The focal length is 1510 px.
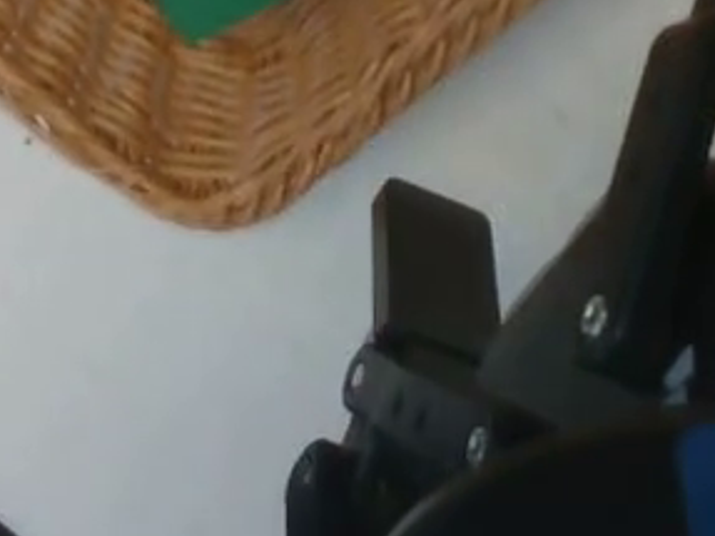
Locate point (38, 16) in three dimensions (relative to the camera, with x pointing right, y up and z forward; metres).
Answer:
(-0.096, 0.076, 0.454)

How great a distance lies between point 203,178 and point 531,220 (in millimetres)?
114

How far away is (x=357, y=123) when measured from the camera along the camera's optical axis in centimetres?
42.8

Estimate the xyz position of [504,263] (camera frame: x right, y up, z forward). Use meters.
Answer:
(0.050, 0.002, 0.515)

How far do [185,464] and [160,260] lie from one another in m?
0.101

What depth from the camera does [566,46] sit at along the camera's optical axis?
1.517 feet

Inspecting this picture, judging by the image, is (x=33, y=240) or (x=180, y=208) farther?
(x=33, y=240)

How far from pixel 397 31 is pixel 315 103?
37 millimetres

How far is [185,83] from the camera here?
0.473 meters

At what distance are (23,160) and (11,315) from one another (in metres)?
0.074

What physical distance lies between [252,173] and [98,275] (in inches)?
5.18

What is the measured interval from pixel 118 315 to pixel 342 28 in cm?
17.8

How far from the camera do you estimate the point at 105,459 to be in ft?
2.038

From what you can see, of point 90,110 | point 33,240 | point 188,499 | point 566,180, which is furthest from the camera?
point 188,499

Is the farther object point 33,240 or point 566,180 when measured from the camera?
point 33,240

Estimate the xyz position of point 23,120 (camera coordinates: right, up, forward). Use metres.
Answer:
(-0.100, 0.044, 0.450)

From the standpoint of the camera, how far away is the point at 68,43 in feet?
1.498

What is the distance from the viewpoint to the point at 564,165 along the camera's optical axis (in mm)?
488

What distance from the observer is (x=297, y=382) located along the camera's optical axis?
57.1 cm

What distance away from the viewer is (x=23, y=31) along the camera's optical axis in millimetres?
449

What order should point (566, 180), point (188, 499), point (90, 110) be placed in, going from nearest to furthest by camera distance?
point (90, 110), point (566, 180), point (188, 499)

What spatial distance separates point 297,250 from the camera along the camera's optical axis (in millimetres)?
534

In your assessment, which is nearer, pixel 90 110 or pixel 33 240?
pixel 90 110
